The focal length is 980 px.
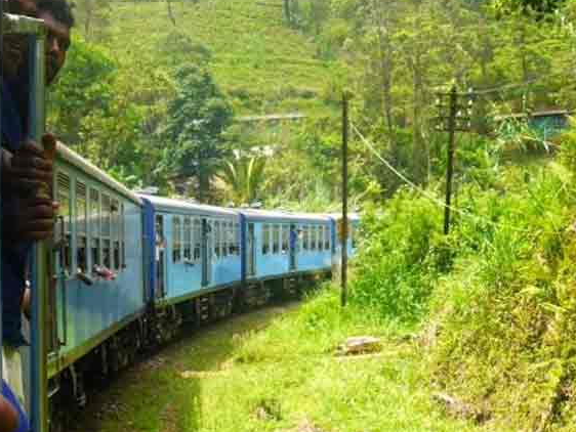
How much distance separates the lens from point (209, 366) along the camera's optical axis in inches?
560

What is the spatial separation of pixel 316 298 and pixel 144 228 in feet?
22.4

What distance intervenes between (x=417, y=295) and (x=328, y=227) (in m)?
15.1

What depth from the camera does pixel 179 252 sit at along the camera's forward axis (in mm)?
16805

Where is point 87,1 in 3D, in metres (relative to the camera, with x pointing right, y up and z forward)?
(-10.02, 10.79, 52.62)

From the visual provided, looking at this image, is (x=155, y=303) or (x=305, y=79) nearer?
(x=155, y=303)

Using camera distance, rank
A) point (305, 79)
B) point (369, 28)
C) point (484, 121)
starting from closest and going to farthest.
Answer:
point (484, 121) < point (369, 28) < point (305, 79)

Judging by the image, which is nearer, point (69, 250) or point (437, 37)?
point (69, 250)

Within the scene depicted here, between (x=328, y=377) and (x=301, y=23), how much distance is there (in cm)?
6988

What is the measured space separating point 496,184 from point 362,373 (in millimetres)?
4942

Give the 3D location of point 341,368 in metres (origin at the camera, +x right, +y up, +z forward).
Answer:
(0.68, -1.93, 12.37)

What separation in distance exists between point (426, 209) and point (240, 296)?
7367mm

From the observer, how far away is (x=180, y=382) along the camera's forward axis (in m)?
12.7

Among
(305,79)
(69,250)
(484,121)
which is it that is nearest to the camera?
(69,250)

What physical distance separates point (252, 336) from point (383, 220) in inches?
138

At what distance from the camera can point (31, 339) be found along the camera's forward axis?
9.74ft

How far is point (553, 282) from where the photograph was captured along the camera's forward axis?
29.4 ft

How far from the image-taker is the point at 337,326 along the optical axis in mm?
16747

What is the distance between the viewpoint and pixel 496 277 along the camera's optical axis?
10545 millimetres

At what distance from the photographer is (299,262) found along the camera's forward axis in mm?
27972

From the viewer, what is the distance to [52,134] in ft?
9.64

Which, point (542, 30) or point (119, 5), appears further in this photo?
point (119, 5)

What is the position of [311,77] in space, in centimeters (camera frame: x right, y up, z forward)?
(171, 973, 7067)
